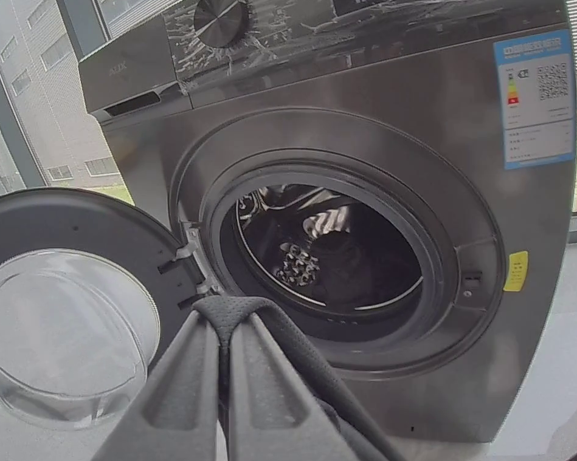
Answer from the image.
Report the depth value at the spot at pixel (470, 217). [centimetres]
Around 31.2 centimetres
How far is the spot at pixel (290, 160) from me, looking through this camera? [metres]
Around 0.345 metres
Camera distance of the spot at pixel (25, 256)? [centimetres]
Around 36.1 centimetres
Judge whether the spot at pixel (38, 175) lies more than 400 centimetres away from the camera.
No
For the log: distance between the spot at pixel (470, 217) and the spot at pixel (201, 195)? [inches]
Around 13.0 inches
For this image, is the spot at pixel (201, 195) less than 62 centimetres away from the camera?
Yes
